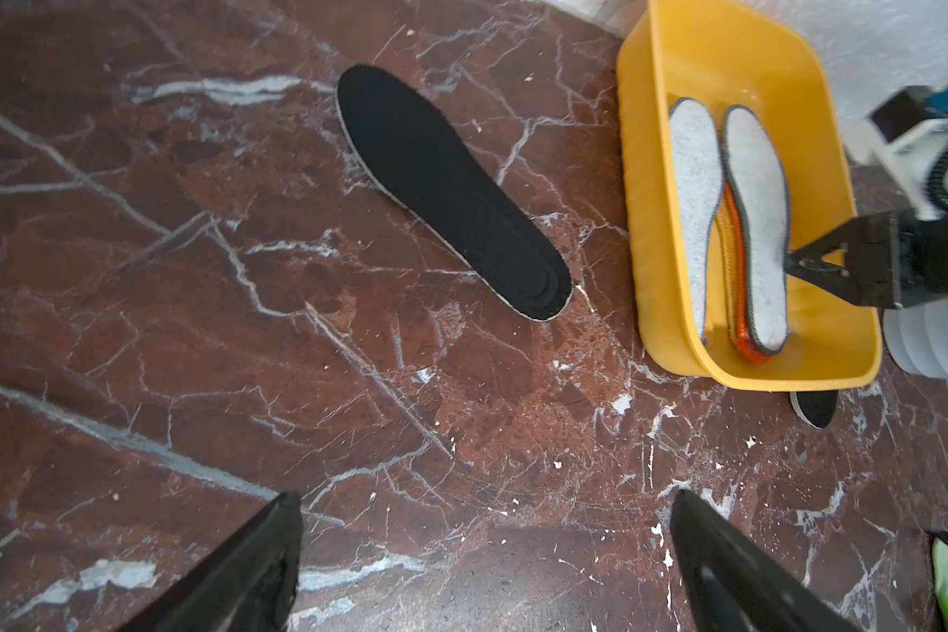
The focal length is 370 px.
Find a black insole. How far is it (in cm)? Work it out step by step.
Location: (448, 193)
Opposite edges: (345, 72), (552, 318)
Span in pixels = √((552 - 345)² + (318 - 72)²) = 322 px
Physical span ≈ 23.8 cm
Depth = focal length · physical span / span in pixels = 370 · 23.8 / 322 = 27.3 cm
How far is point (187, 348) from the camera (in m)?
0.22
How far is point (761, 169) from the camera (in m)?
0.39
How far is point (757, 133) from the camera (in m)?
0.41
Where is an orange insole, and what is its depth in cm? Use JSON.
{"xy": [736, 273], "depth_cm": 37.4}
